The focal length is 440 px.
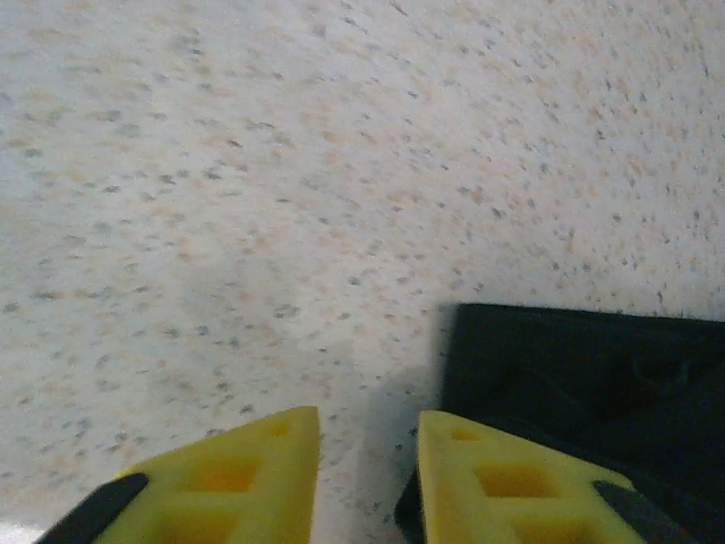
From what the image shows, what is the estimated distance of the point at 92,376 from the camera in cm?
11.8

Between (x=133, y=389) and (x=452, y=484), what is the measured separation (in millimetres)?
96

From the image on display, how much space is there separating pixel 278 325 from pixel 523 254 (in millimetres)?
88

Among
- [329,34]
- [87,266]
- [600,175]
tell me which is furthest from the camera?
[600,175]

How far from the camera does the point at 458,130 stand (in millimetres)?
150

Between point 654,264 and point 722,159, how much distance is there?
0.058 m

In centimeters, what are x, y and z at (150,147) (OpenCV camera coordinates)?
(-6.0, -3.5, 12.4)

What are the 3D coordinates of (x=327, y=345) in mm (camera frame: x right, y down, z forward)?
(-11, 23, 135)

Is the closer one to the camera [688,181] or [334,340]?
[334,340]

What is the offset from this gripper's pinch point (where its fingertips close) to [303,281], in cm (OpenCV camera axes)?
(-1.9, -3.1, 4.1)

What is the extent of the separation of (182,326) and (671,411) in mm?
147

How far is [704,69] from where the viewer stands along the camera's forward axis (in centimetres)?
18.0

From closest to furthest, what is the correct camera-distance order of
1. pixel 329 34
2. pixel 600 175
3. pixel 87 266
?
1. pixel 87 266
2. pixel 329 34
3. pixel 600 175

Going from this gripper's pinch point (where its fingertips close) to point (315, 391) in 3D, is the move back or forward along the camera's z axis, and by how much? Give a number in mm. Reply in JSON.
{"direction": "forward", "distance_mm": 41}

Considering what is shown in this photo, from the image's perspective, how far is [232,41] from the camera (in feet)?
0.431

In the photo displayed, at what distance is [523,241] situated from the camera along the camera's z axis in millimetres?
155

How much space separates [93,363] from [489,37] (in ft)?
0.536

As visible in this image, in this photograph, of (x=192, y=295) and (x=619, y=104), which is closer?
(x=192, y=295)

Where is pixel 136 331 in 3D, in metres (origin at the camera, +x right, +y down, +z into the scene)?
(-0.063, 0.017, 0.122)

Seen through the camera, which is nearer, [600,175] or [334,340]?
[334,340]

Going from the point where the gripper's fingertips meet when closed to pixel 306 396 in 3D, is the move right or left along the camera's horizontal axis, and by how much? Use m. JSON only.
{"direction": "left", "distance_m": 0.018}

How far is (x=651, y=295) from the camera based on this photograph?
0.169 m

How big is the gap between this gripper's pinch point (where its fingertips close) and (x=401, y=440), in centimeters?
5.2

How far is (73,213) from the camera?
119 millimetres

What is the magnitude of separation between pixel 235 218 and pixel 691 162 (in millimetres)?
179

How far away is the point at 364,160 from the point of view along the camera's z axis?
0.141m

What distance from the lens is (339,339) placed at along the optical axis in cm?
13.6
